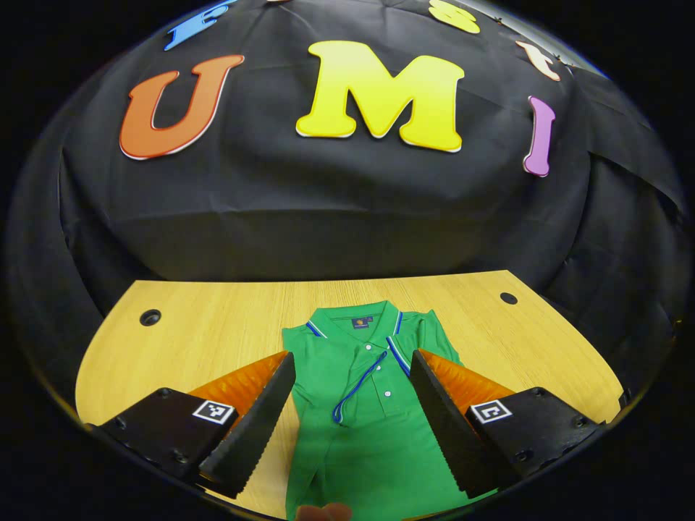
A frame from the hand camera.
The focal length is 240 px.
The spot at (406, 134) has a depth from the camera of 36.7 centimetres.
The camera's distance to the spot at (330, 181) comes out to 39.6 centimetres.
Straight-line distance, the spot at (330, 181) to the spot at (239, 239): 21.5 centimetres.
Of the spot at (347, 378) and the spot at (523, 328), nearest the camera position is the spot at (347, 378).
In camera coordinates, the spot at (330, 156) has a depth of 37.3 centimetres.
The distance from the camera to the spot at (466, 195) is 44.1 centimetres.
The range from the camera to the spot at (239, 239) is 41.9 centimetres.
